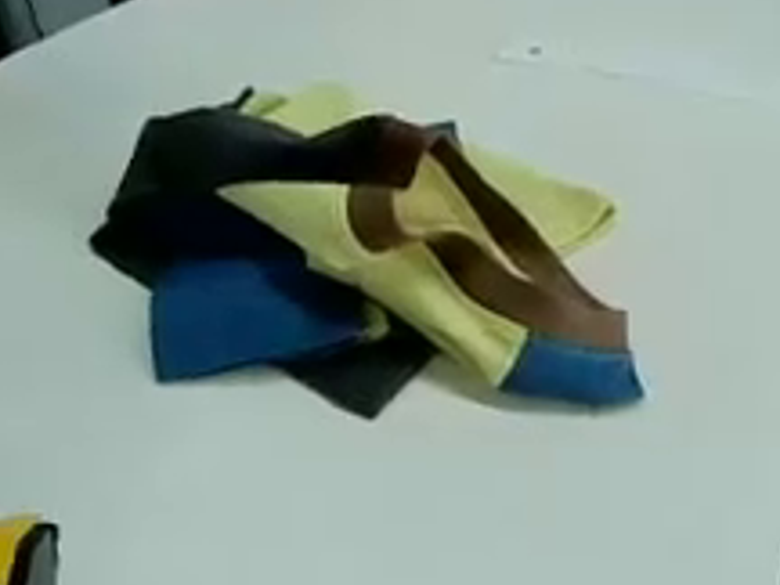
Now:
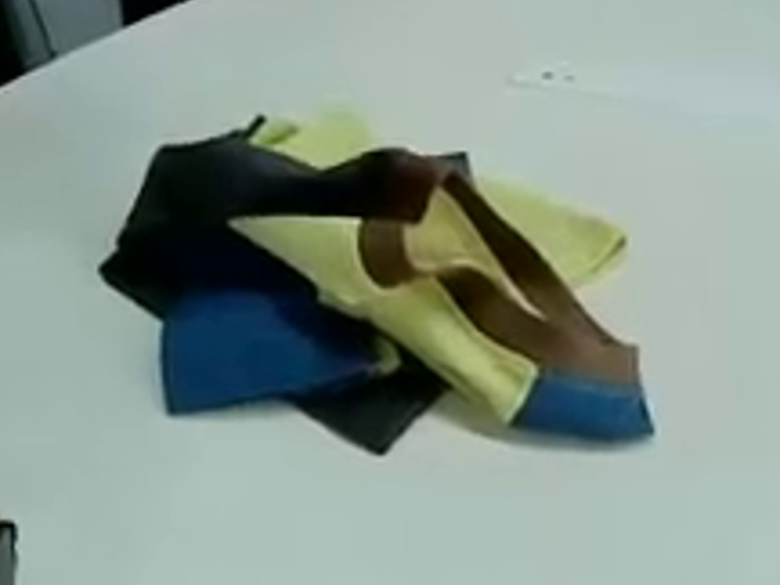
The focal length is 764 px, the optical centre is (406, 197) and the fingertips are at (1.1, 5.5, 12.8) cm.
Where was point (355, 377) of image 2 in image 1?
[344, 342]
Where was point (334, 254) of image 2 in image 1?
[322, 220]
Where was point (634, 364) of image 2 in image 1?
[623, 329]
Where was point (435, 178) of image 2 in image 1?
[423, 144]
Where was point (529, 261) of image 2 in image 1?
[516, 227]
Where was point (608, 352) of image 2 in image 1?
[596, 316]
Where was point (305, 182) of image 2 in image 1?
[293, 149]
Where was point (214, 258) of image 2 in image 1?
[203, 226]
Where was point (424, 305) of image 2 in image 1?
[412, 269]
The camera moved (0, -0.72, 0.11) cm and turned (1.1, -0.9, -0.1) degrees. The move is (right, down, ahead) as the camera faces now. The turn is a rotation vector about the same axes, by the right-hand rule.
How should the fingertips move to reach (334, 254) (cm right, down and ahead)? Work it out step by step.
Match in image 1: (322, 220)
Lens distortion: small
Without the rotation = (322, 220) rotated by (-1.1, 0.9, 0.1) degrees = (334, 235)
Shift in y = 235 − 254 = -19 px
Pixels from centre = 235 − 197 = 38 px
Depth = (focal length × move down − pixels from centre × move ahead) ÷ shift = (764 × (-0.72) − 38 × 0.11) ÷ (-19) = (-550.08 − 4.18) ÷ (-19) = -554.26 ÷ (-19) = 29.2 cm
Right of the camera = (x − centre x) × depth ÷ focal length = (334 − 406) × 29.2 ÷ 764 = -2.8 cm
Down from the camera = (y − centre y) × depth ÷ focal length = (254 − 197) × 29.2 ÷ 764 = 2.2 cm
From the fingertips = (right, down, depth) − fingertips = (-2.8, 2.2, 29.2) − (1.1, 5.5, 12.8) = (-3.9, -3.3, 16.4) cm
Between the fingers? no
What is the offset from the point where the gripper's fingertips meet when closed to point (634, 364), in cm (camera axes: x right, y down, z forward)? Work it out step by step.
Match in image 1: (623, 329)
Lens distortion: too large to triangulate
Estimated depth ≈ 29.3 cm
Right of the camera ≈ 9.2 cm
Down from the camera ≈ 6.7 cm
From the fingertips = (right, down, depth) − fingertips = (9.2, 6.7, 29.3) − (1.1, 5.5, 12.8) = (8.1, 1.2, 16.5) cm
Between the fingers? no
